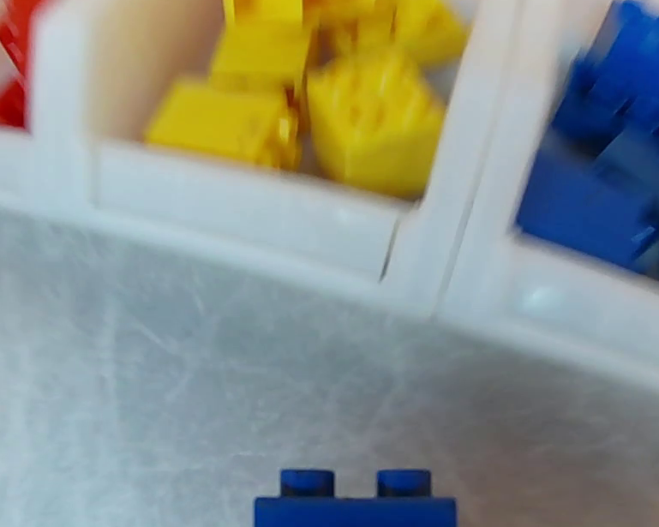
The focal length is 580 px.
Question: How far is point (508, 105) away from point (62, 122)? (in centimeters) Roughly is fine.
Answer: 12

Question: Tell me which of point (73, 399) and point (508, 105) sits nearer to the lens.
Answer: point (508, 105)

Question: please estimate depth for point (199, 9)
(in centimeters) Roughly is fine.
Answer: 19

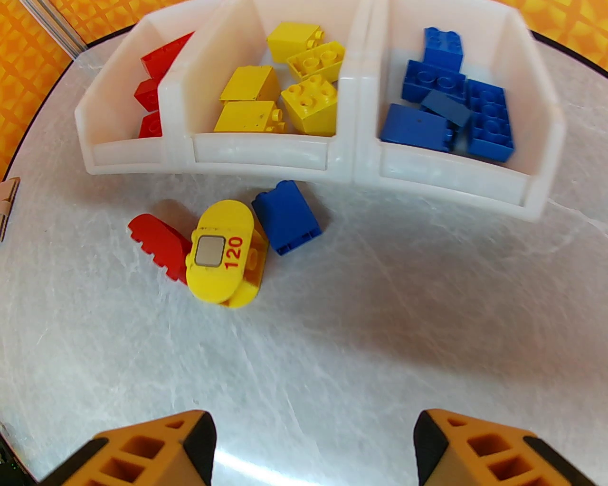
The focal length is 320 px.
Question: How far is point (477, 468) away from point (244, 369)? (in centimeters) Roughly is fine.
Answer: 16

Question: Tell me which of point (276, 33) and point (510, 32) sits nearer to the lens.
Answer: point (510, 32)

Question: please estimate depth for point (477, 468)
(in centimeters) Roughly is fine.
Answer: 5

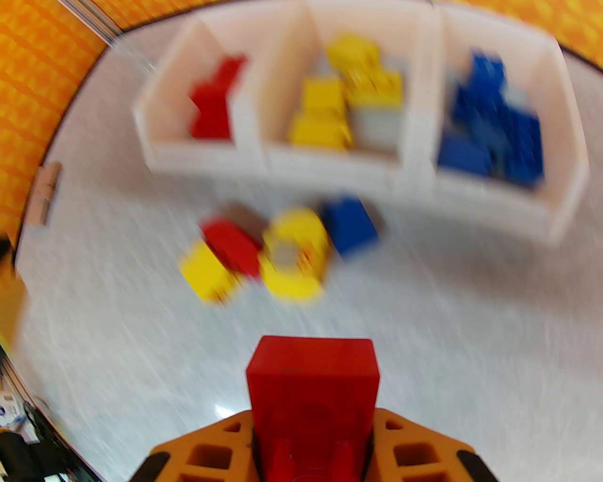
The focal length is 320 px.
Question: How far is point (425, 360) away from point (236, 286)? (in centimeters) Roughly is fine.
Answer: 16

Question: Tell me which of point (330, 470) and point (378, 221) sits nearer to the lens.
Answer: point (330, 470)

Question: please estimate depth for point (261, 193)
(in centimeters) Roughly is fine.
Answer: 27

